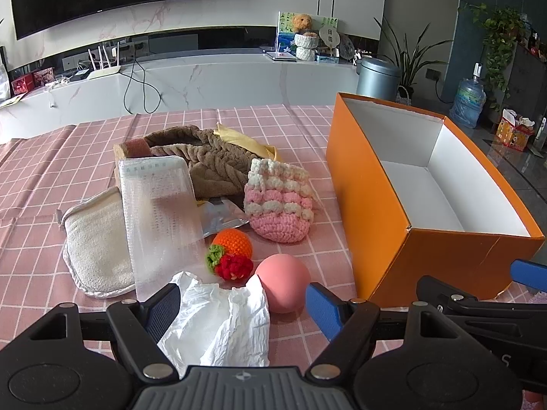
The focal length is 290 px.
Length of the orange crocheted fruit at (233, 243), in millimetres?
~39 mm
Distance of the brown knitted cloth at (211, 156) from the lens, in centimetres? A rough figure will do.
~36 cm
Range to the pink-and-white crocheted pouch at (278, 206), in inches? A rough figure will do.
~12 in
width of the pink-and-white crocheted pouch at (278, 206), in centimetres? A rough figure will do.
~8 cm
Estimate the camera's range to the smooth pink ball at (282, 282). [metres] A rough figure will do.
~0.24 m
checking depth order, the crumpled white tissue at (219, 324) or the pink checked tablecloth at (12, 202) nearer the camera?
The crumpled white tissue
